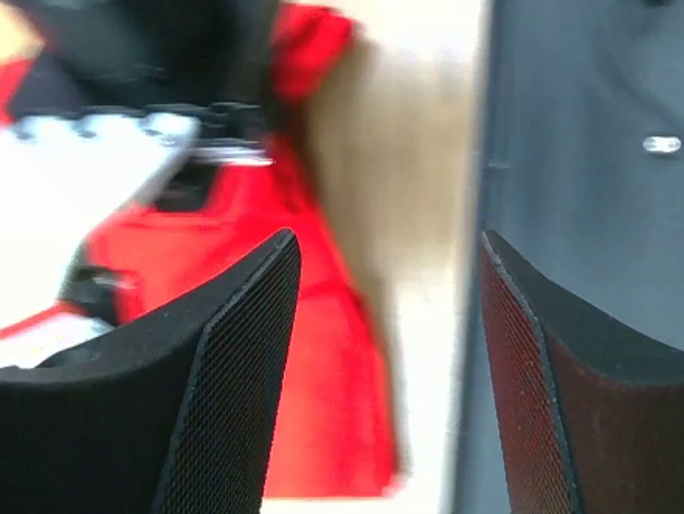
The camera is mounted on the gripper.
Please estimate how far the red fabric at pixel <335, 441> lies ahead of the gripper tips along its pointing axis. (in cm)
0.6cm
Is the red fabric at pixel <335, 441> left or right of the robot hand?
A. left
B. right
A.
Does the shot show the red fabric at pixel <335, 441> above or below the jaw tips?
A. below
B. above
A.
